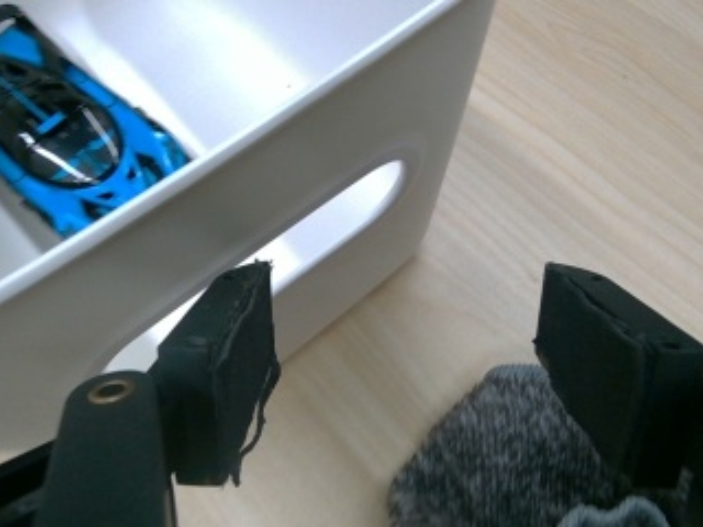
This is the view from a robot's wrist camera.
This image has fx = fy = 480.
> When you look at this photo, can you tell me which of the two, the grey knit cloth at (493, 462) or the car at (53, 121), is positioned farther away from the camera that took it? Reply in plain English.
Of the grey knit cloth at (493, 462) and the car at (53, 121), the one sitting further away is the car.
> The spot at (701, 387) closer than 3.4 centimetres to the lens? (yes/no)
No
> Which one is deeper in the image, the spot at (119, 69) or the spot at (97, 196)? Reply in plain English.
Depth comparison of the spot at (97, 196) and the spot at (119, 69): the farther is the spot at (119, 69).
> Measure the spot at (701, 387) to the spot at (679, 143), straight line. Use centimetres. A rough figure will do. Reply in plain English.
From the spot at (701, 387) to the spot at (679, 143) it is 23 centimetres.
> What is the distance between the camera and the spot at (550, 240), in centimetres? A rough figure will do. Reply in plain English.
The spot at (550, 240) has a depth from the camera of 22 centimetres.
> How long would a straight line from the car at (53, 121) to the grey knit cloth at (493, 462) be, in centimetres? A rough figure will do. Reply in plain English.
The direct distance between the car at (53, 121) and the grey knit cloth at (493, 462) works out to 24 centimetres.
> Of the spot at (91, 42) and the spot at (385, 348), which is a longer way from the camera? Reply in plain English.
Of the spot at (91, 42) and the spot at (385, 348), the camera is farther from the spot at (91, 42).
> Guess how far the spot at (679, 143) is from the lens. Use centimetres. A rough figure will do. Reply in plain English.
The estimated depth of the spot at (679, 143) from the camera is 24 centimetres.
